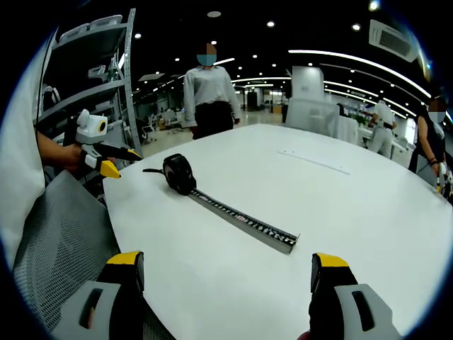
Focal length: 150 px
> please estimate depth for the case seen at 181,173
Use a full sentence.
The camera depth at the case seen at 181,173 is 32.2 centimetres.
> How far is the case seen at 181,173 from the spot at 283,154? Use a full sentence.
A string stretched from the case seen at 181,173 to the spot at 283,154 would measure 35.9 centimetres.
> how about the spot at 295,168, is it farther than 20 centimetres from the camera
yes
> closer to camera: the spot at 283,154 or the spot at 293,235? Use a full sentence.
Checking the spot at 283,154 against the spot at 293,235, the one with less depth is the spot at 293,235.
